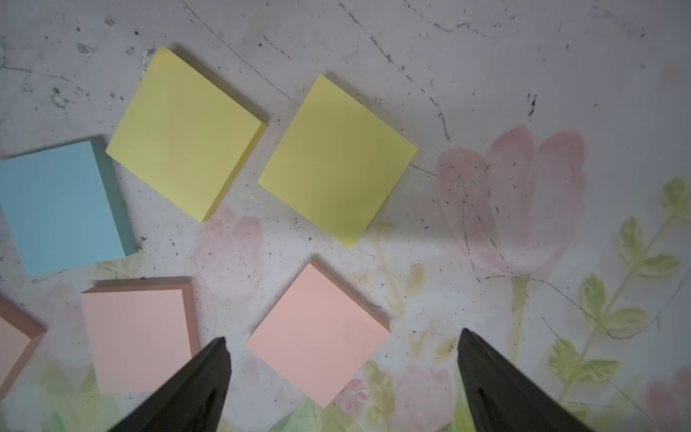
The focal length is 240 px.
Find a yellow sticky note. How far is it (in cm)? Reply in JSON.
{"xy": [342, 158], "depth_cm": 15.9}
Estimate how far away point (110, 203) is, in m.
0.166
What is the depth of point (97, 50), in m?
0.162
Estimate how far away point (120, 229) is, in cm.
17.0
